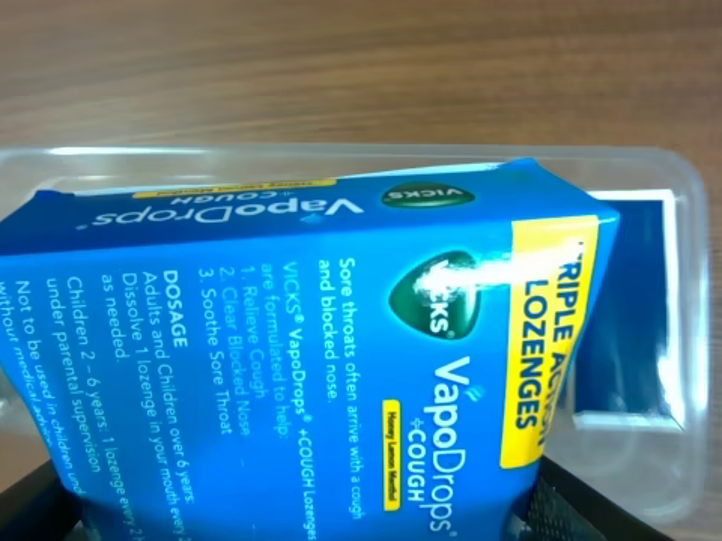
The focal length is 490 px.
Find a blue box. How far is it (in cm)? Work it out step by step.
Pixel: (283, 346)
Opposite edges: (13, 383), (575, 344)
Span in the image = sqrt((575 - 13)**2 + (383 - 344)**2) = 563 px
Actual span ~ 7.1 cm
Depth = focal length * actual span / span in the image = 490 * 7.1 / 563 = 6.2 cm
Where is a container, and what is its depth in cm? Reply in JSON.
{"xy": [638, 459], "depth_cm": 25.2}
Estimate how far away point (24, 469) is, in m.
0.324
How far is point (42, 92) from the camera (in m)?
0.361
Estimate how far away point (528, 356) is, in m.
0.060
